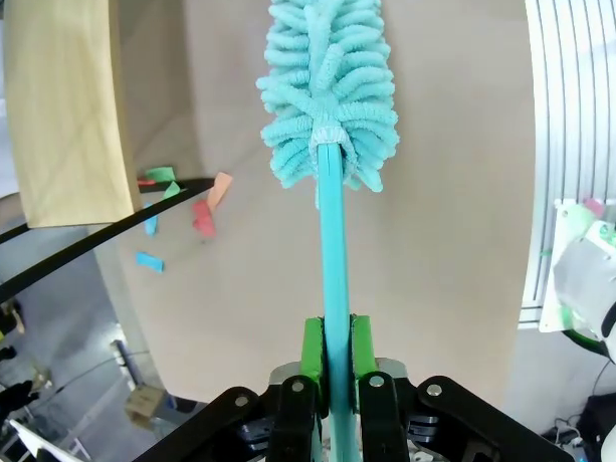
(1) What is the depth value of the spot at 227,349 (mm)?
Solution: 548 millimetres
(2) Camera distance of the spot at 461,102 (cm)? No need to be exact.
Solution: 36 centimetres
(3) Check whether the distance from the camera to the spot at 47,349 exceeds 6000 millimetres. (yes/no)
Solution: no
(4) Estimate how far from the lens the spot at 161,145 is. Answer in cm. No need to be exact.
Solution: 46 centimetres
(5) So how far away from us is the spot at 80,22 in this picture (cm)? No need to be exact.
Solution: 26 centimetres
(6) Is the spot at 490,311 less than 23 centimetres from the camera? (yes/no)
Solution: no
